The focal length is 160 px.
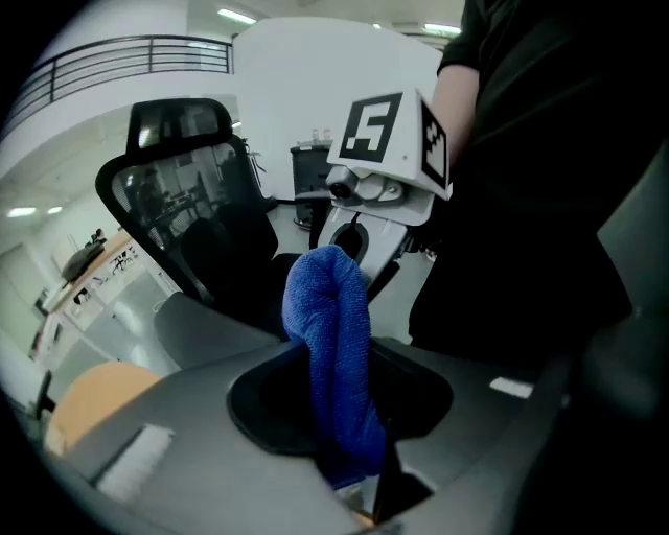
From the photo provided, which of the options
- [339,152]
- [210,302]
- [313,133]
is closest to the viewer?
[339,152]

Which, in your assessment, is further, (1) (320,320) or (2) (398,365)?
(1) (320,320)

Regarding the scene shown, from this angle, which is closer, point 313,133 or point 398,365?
point 398,365

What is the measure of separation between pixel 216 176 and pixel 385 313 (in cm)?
116.9

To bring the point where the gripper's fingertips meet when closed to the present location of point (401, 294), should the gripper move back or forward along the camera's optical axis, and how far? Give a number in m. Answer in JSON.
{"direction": "forward", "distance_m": 1.064}

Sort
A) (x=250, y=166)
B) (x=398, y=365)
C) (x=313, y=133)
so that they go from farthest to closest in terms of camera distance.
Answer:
(x=313, y=133) → (x=250, y=166) → (x=398, y=365)

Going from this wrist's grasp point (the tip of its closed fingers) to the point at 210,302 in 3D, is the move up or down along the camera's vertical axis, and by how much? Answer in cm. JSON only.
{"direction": "down", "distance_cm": 7.0}

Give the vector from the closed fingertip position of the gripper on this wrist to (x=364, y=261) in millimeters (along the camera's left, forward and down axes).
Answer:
(-16, 19, -55)

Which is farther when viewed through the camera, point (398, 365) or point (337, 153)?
point (337, 153)

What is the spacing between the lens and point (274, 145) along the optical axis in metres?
2.218

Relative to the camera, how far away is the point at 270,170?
2540 millimetres

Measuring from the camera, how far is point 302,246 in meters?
1.757

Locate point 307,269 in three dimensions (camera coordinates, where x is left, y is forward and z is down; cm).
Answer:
(1.7, 9.7, 0.4)

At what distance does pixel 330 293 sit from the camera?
95 millimetres

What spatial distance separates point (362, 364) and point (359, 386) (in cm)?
1.3

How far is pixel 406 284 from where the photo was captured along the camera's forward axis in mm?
1247

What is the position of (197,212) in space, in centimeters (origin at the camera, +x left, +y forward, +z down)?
(40.9, 36.4, -14.9)

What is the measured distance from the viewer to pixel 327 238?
0.517ft

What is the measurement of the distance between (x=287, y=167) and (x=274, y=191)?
594mm

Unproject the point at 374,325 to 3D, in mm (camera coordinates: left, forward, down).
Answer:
(-258, 981, 413)

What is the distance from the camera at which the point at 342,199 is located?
0.134 metres

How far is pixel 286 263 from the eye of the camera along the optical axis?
68.7cm

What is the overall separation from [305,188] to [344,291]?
1833mm

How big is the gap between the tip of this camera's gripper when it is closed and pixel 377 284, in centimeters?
4.6

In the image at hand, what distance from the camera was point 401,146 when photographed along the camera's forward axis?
0.253 ft

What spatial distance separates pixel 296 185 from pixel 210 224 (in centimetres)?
150.3

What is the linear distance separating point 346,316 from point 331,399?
0.049m
